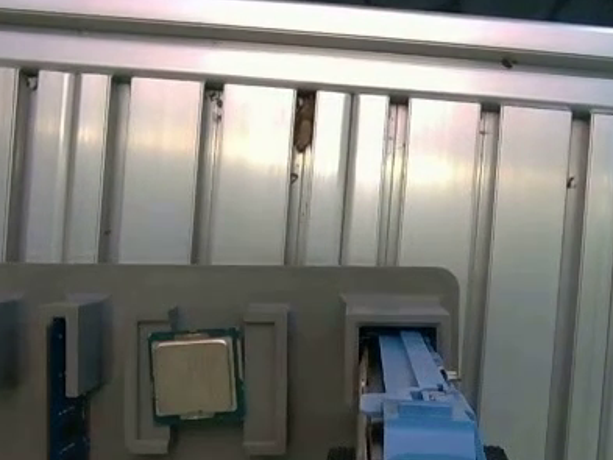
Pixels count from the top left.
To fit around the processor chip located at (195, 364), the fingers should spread 3.4 centimetres.
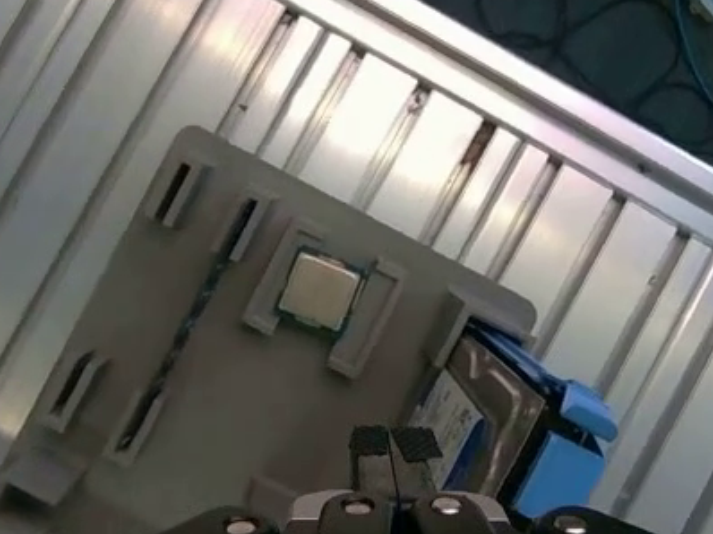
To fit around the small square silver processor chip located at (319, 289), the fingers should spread 3.3 centimetres.
